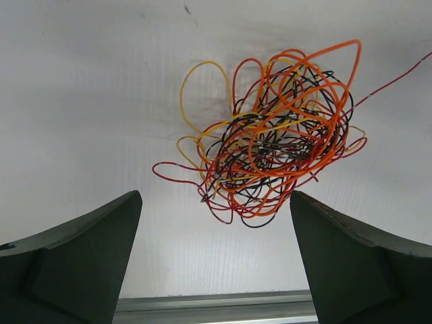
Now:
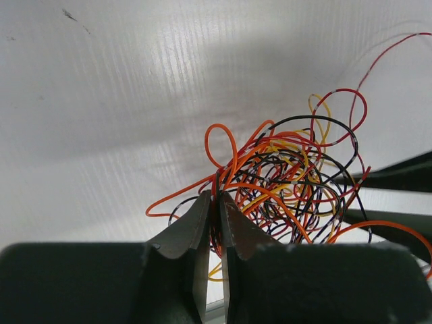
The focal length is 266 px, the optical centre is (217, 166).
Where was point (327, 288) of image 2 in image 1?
on the gripper
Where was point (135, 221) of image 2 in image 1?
[177, 188]
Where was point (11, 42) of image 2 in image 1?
[141, 17]
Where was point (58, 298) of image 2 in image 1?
on the gripper
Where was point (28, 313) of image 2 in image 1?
on the gripper
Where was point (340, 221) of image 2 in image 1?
moved
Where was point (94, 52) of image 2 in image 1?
[194, 39]
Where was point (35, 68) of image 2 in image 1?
[149, 40]
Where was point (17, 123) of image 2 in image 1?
[120, 76]
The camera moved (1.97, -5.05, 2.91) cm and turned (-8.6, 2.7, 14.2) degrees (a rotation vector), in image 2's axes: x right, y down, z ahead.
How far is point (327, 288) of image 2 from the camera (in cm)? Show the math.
Same point in image 1: it moves with the camera, so can't triangulate
Depth by eye ≈ 3.0 cm
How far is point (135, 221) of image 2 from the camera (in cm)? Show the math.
Same point in image 1: (177, 188)
Lens distortion: small
Corrected for the turn = (177, 188) rotated by (8.6, -2.7, -14.2) degrees = (166, 159)
Parallax in y = 159 − 221 = -62 px
Pixels from centre = 159 − 166 = -7 px
Depth = (focal length × move down − pixels from centre × move ahead) / parallax = (266 × (-5.05) − (-7) × 2.91) / (-62) = (-1343.3 − (-20.37)) / (-62) = -1322.93 / (-62) = 21.3 cm
